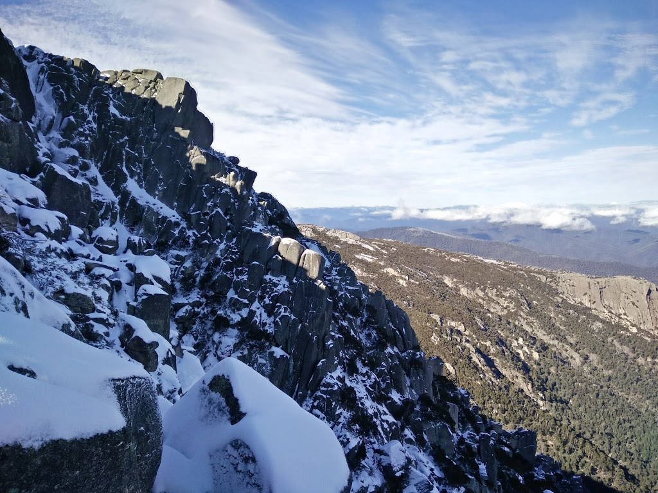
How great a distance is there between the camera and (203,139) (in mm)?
56875

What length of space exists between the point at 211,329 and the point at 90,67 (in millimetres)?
42770

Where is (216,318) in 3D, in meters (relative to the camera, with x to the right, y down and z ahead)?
(-14.59, 9.27, 43.66)

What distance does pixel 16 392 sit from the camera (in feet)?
18.1

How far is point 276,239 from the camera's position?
50.6 meters

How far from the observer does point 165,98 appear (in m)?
53.8

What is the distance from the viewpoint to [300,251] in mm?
50500

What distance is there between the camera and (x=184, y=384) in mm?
27031

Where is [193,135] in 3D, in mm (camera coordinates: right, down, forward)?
(-22386, -18451, 55844)

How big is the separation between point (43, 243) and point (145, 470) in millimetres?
23584

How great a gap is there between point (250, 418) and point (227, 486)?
5.32 feet

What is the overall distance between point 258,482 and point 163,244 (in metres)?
44.6

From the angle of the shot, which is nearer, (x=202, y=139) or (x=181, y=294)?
(x=181, y=294)

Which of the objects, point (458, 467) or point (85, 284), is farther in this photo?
point (458, 467)

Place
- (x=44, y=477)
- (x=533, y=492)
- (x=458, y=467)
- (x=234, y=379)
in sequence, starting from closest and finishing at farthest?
1. (x=44, y=477)
2. (x=234, y=379)
3. (x=458, y=467)
4. (x=533, y=492)

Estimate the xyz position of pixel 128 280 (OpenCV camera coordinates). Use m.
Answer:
(-17.74, 3.04, 29.81)

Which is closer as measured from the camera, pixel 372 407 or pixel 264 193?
pixel 372 407

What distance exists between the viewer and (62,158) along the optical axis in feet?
135

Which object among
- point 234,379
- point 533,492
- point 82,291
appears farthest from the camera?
point 533,492

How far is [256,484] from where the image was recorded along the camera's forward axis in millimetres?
8578

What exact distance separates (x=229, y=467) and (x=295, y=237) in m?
57.2

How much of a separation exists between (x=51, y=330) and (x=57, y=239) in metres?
23.0

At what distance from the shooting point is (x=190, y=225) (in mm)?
50469
